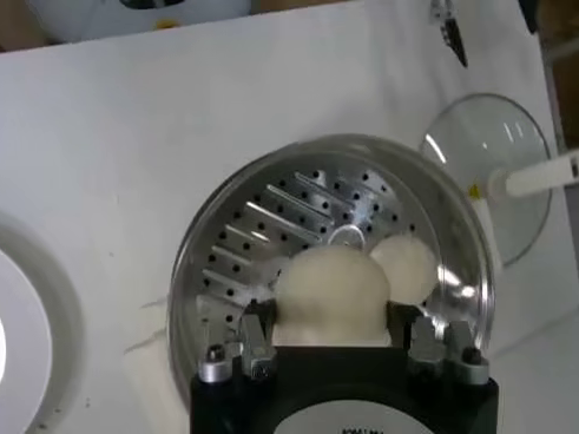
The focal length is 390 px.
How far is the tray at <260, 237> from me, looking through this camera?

Around 372 mm

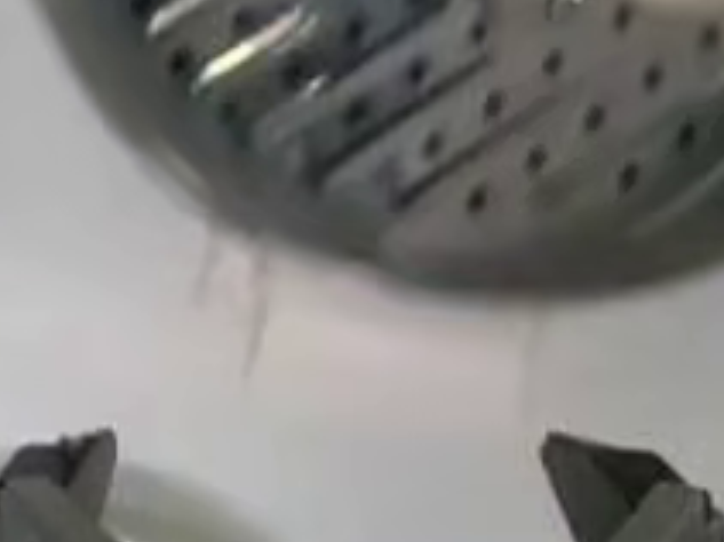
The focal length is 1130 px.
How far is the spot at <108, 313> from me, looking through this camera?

Around 495 mm

